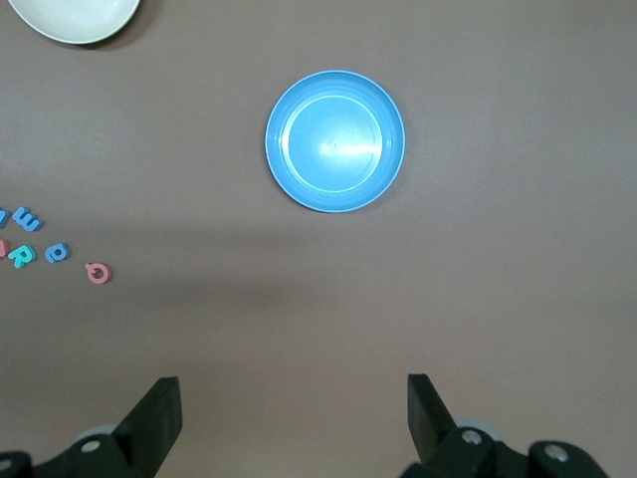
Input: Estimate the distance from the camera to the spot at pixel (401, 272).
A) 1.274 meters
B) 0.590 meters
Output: B)
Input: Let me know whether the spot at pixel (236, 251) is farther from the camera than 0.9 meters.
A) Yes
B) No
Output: B)
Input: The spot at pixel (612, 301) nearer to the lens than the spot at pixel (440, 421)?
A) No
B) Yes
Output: A)
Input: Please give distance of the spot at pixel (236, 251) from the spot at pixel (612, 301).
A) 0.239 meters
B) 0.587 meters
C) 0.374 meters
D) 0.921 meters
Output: B)
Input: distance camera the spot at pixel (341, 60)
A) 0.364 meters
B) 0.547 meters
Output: B)
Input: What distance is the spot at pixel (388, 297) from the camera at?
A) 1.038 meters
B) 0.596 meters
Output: B)
